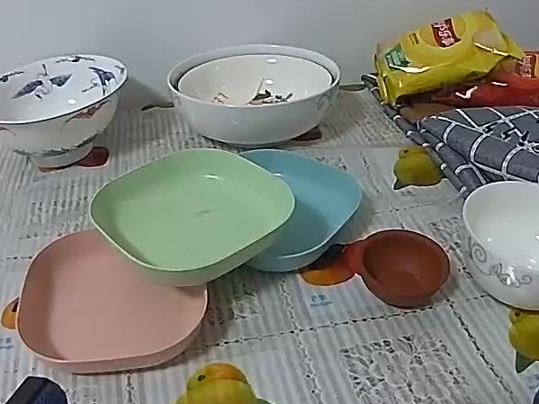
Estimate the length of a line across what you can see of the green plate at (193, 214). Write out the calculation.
Actual span: about 13.6 cm
Edge pixels: (119, 251), (273, 174)
Span in the image = sqrt((273 - 119)^2 + (251 - 174)^2) = 172 px
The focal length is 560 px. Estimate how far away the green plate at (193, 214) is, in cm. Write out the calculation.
Depth = focal length * actual span / span in the image = 560 * 13.6 / 172 = 44.3 cm
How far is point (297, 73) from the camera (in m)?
0.67
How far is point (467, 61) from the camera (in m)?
0.63
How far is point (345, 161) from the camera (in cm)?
57.3
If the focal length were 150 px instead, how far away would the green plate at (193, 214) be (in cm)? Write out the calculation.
Depth = focal length * actual span / span in the image = 150 * 13.6 / 172 = 11.9 cm
